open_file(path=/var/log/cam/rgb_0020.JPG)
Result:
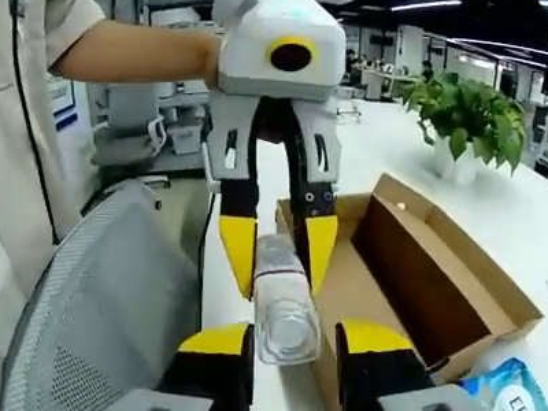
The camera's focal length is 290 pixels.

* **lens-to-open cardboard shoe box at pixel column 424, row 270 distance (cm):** 30.5
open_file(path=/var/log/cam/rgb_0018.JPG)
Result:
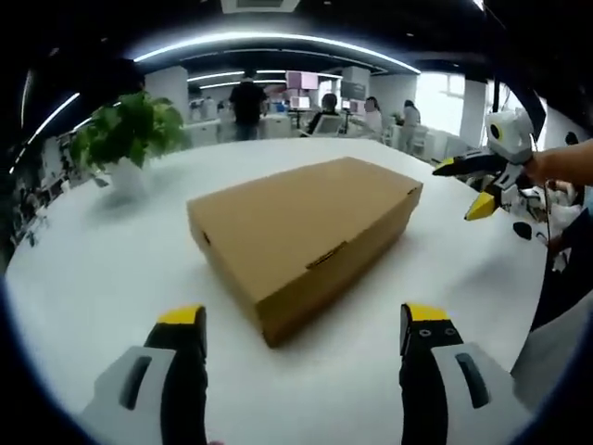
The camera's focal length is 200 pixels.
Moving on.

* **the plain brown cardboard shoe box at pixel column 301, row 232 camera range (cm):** 15.4
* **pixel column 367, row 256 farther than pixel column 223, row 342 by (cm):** 6.0
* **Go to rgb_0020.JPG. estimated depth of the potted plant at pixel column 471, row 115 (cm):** 54.8
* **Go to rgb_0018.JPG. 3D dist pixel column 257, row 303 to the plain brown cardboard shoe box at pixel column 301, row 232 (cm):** 6.9
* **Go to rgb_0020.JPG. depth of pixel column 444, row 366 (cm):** 18.2
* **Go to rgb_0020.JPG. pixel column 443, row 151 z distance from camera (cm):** 67.9
